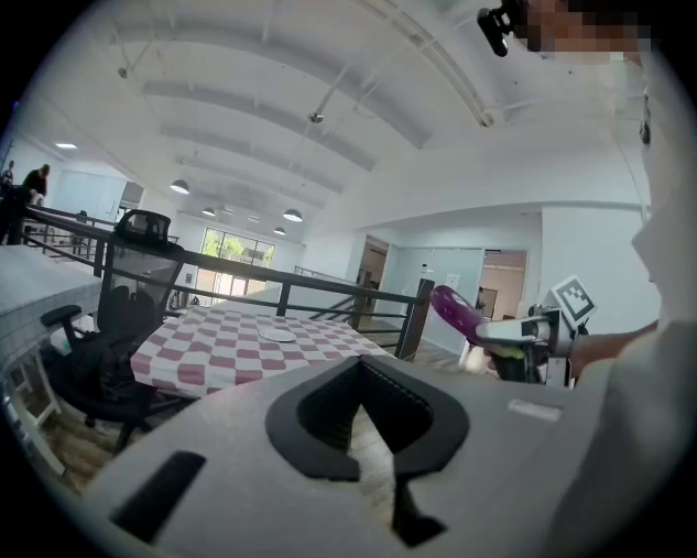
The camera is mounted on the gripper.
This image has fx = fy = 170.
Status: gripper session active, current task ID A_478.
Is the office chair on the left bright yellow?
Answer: No, it's black.
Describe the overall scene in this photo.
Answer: A wide fisheye view shows a bright indoor space with a high white ceiling, hanging lamps and dark railings. A table with a cloth stands near a black office chair, and a person on the right is handling a gripper device. Large windows and doorways are visible in the background.
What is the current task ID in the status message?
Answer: A_478
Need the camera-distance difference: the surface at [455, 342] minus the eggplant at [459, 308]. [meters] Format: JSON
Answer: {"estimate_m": 3.02}
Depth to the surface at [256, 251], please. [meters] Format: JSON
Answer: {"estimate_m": 5.98}
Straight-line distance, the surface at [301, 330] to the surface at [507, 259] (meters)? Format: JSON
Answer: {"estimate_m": 6.20}
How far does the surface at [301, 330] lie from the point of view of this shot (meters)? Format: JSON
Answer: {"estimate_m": 0.92}
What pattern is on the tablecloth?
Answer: It has a checkered pattern of reddish and white squares.
